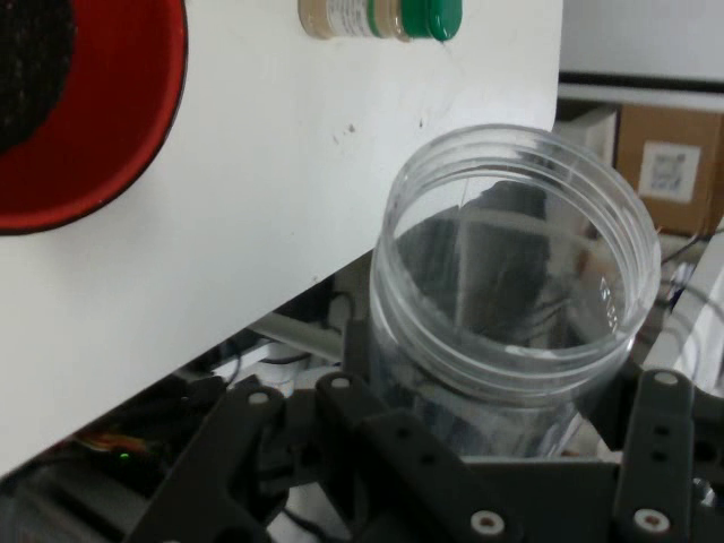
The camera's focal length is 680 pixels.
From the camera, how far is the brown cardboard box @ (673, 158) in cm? 122.5 cm
